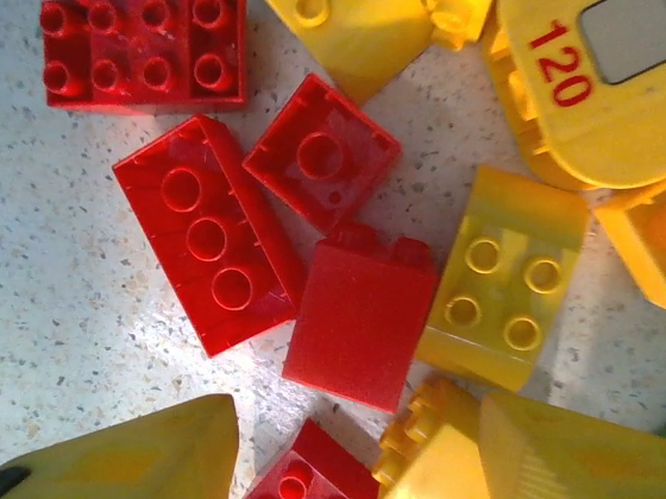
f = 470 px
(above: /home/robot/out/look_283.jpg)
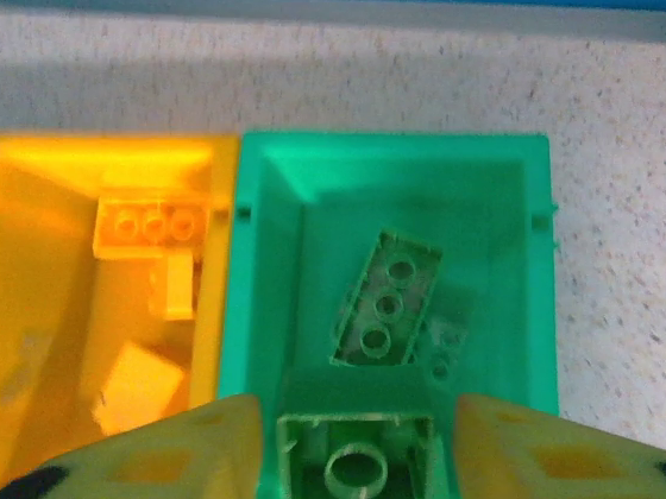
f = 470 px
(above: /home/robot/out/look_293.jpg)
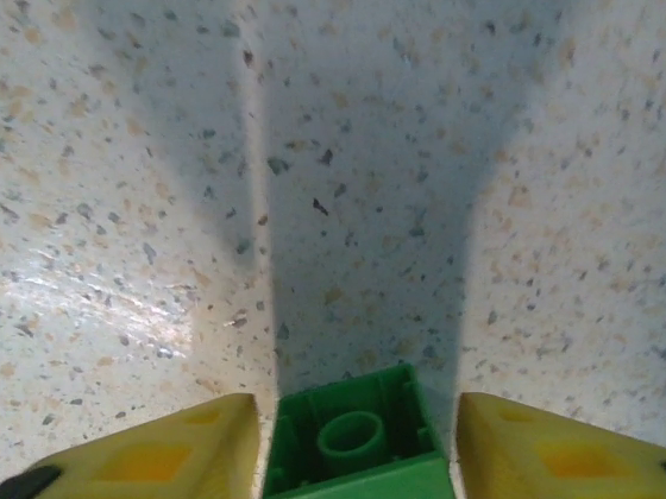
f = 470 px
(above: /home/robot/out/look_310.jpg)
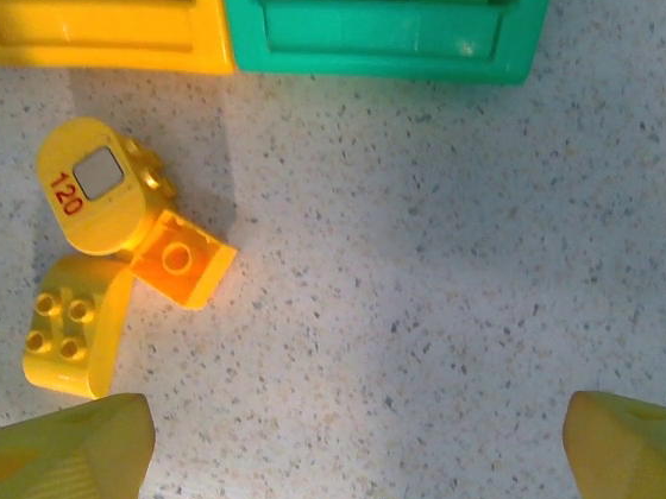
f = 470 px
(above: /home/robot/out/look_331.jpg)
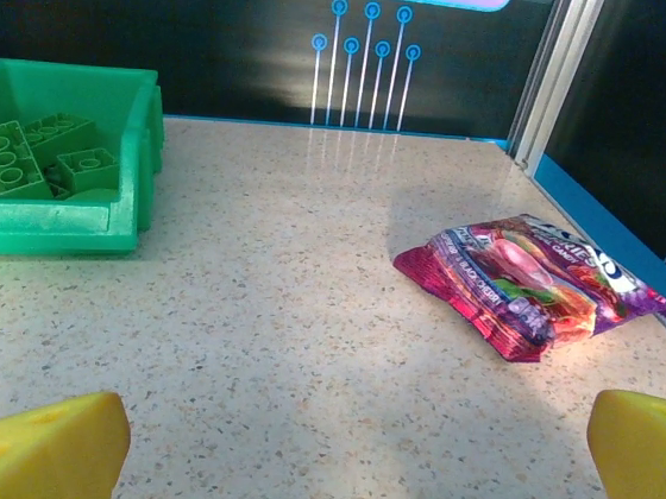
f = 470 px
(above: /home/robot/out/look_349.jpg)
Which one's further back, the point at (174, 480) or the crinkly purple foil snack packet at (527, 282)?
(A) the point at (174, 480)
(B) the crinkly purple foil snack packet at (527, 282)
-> B
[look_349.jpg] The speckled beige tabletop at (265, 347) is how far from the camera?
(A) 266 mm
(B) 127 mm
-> A
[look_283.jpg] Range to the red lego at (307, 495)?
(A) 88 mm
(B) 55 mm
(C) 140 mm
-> C
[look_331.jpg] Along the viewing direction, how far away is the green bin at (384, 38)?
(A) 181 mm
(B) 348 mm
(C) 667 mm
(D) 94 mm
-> A
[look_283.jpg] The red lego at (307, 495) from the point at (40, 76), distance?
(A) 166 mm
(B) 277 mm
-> A
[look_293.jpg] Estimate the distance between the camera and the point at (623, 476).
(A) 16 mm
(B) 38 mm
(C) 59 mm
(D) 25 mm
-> C
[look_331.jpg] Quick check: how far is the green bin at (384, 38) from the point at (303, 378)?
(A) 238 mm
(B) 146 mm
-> B
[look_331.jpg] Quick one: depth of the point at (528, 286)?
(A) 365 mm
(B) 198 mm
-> B
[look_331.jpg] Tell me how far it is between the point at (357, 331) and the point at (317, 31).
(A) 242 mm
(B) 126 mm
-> B
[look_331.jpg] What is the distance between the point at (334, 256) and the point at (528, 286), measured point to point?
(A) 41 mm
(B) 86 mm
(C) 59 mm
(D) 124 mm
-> B
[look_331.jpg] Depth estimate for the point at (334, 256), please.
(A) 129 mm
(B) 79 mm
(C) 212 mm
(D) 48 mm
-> C
